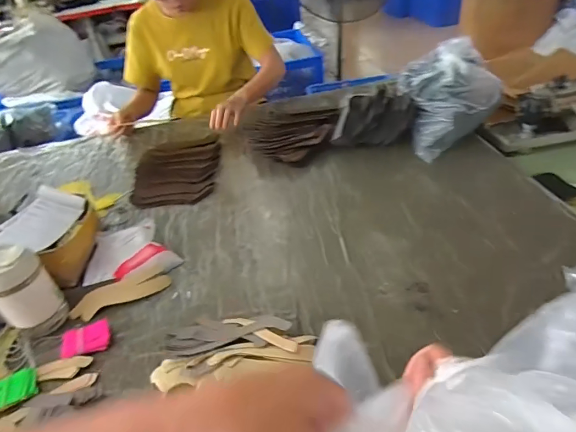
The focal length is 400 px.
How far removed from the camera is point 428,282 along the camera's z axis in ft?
2.130

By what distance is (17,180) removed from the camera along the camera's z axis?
105.5 cm

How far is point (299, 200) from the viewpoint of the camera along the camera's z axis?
859 mm

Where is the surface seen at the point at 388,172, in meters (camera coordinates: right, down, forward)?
(0.224, -0.098, 0.884)

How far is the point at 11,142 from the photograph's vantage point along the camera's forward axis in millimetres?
1535

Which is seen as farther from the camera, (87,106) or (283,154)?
(87,106)

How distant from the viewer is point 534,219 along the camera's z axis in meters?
0.686

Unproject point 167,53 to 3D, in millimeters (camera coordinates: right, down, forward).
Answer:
(-379, -512, 1244)

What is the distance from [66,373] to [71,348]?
0.121 ft

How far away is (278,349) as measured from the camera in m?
0.549

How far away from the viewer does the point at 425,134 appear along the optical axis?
901 millimetres

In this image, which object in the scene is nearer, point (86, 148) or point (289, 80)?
point (86, 148)

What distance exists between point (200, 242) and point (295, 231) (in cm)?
19.3

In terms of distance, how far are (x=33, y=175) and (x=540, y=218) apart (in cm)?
118.5

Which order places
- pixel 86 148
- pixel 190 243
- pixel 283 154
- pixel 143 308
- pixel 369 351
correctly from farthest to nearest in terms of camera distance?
1. pixel 86 148
2. pixel 283 154
3. pixel 190 243
4. pixel 143 308
5. pixel 369 351

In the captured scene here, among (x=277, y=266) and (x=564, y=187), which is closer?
(x=277, y=266)

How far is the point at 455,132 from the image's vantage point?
90.0 cm

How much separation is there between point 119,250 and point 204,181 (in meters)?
0.286

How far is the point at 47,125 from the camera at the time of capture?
166.9 centimetres

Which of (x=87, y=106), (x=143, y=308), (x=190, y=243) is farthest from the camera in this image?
(x=87, y=106)

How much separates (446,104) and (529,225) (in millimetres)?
352

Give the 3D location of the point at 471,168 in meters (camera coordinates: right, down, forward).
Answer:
(0.392, -0.101, 0.845)

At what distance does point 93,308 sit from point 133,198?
0.313 meters
